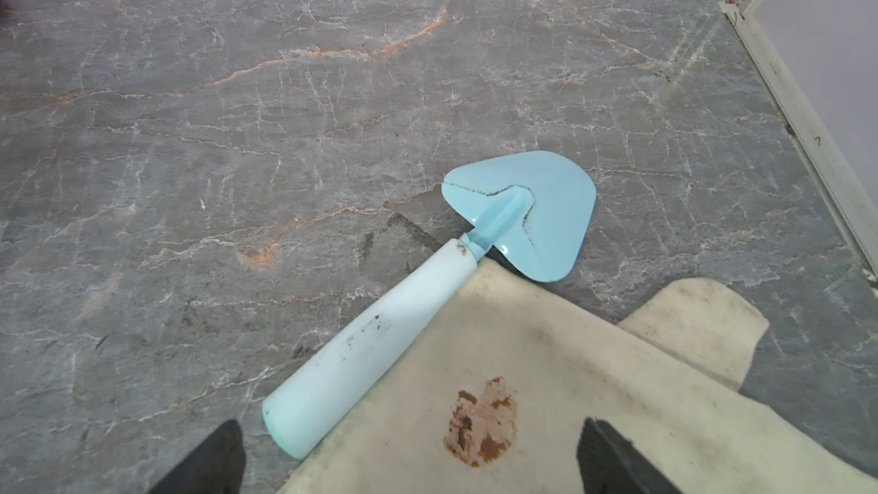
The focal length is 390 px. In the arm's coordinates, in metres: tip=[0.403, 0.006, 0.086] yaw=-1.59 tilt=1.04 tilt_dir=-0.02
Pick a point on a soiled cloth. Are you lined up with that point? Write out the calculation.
Soiled cloth: pixel (424, 493)
Going straight down, the gripper lands at: (413, 464)
Error right in the image ≈ 0.004 m
Error up in the image ≈ -0.009 m
Image right, in the arm's axes = (cos(yaw), sin(yaw)) = (cos(-1.59), sin(-1.59)) = (-0.019, -1.000)
Image up, in the arm's axes = (-sin(yaw), cos(yaw)) = (1.000, -0.019)
Move = error right × image right + error up × image up = 0.004 × (-0.019, -1.000) + (-0.009) × (1.000, -0.019) = (-0.009, -0.004) m
Target = tip + move = (0.403, 0.006) + (-0.009, -0.004) = (0.394, 0.002) m
Distance to move = √((-0.009)² + (-0.004)²) = 0.010 m
Lined up (within 0.02 m)? 0.010 < 0.02, so yes
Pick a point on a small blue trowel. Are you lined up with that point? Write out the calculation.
Small blue trowel: pixel (524, 198)
Going straight down, the gripper lands at: (413, 464)
Error right in the image ≈ 0.055 m
Error up in the image ≈ 0.105 m
Image right, in the arm's axes = (cos(yaw), sin(yaw)) = (cos(-1.59), sin(-1.59)) = (-0.019, -1.000)
Image up, in the arm's axes = (-sin(yaw), cos(yaw)) = (1.000, -0.019)
Move = error right × image right + error up × image up = 0.055 × (-0.019, -1.000) + 0.105 × (1.000, -0.019) = (0.104, -0.057) m
Target = tip + move = (0.403, 0.006) + (0.104, -0.057) = (0.507, -0.051) m
Distance to move = √(0.104² + (-0.057)²) = 0.119 m
Lined up (within 0.02 m)? 0.119 ≥ 0.02, so no
